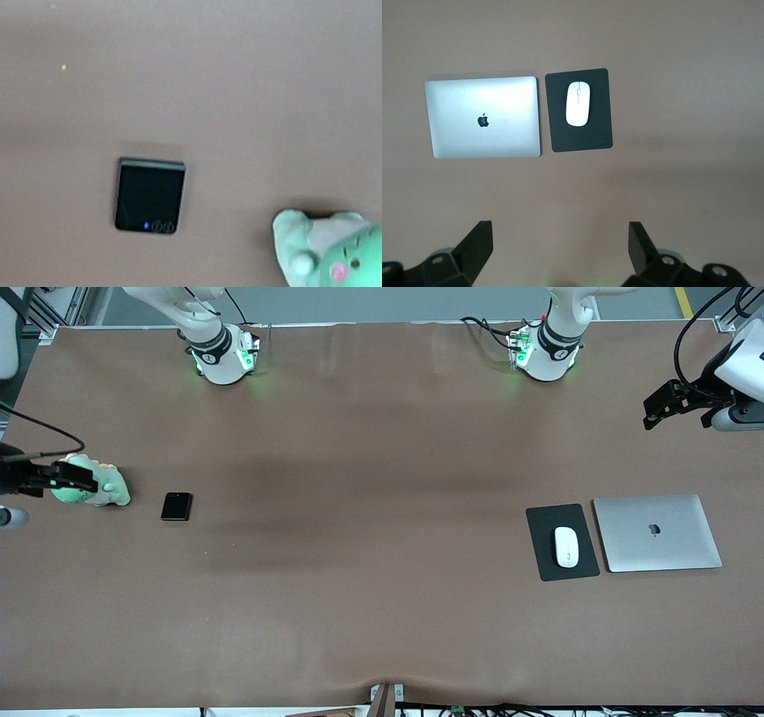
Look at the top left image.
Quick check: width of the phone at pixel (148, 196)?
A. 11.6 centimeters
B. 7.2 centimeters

B.

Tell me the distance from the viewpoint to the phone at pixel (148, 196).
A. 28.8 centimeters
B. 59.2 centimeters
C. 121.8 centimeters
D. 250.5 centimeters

B.

